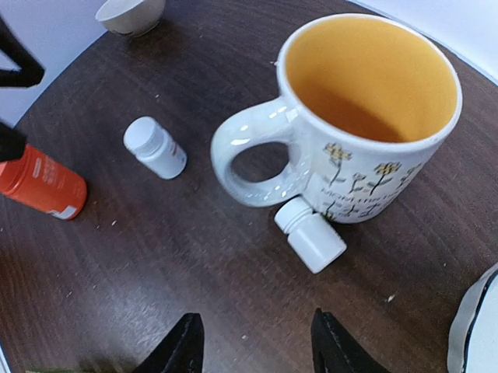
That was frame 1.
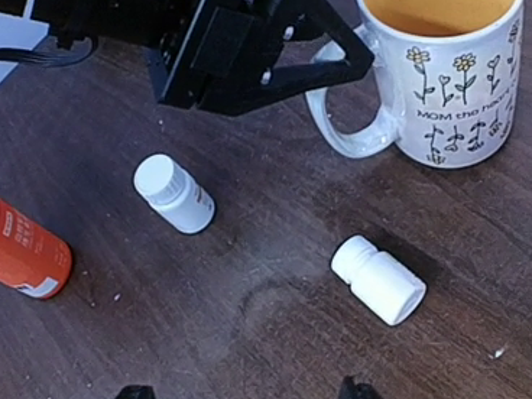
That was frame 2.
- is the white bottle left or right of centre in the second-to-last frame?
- Left.
